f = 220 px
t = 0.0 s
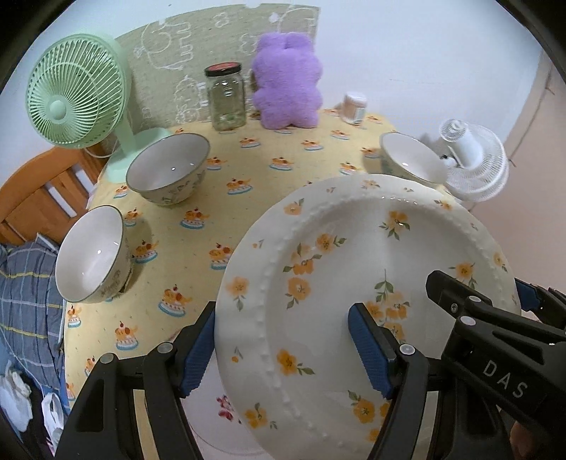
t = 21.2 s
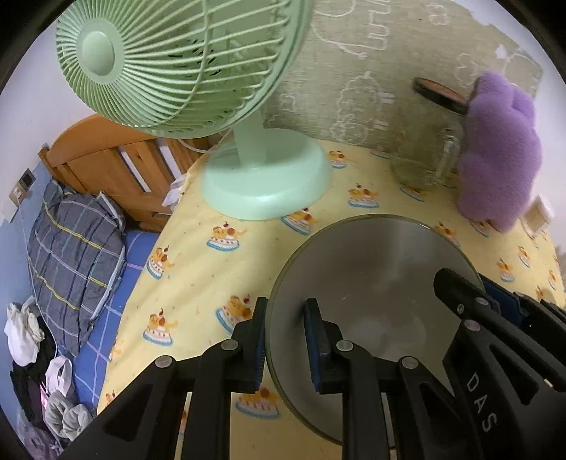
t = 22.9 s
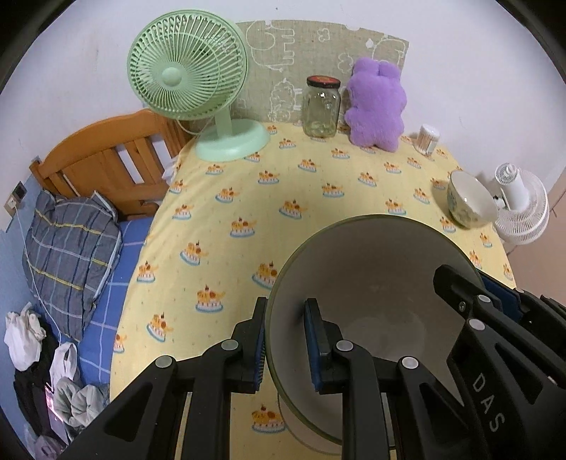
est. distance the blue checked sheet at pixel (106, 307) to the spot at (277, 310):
76.8 cm
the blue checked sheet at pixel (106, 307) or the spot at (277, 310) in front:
the spot at (277, 310)
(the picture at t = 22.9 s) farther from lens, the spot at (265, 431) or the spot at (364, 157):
the spot at (364, 157)
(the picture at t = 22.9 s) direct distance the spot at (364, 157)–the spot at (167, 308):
45.0 cm
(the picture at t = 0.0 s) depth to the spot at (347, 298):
12.8 cm
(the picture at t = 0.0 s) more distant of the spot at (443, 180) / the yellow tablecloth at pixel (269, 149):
the yellow tablecloth at pixel (269, 149)
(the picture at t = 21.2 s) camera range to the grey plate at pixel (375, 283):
14.1 cm
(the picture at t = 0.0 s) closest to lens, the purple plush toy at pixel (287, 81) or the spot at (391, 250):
the spot at (391, 250)
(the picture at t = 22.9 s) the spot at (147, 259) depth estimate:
28.3 cm
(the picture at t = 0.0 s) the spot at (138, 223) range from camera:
26.8 cm
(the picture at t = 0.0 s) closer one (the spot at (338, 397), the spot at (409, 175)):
the spot at (338, 397)
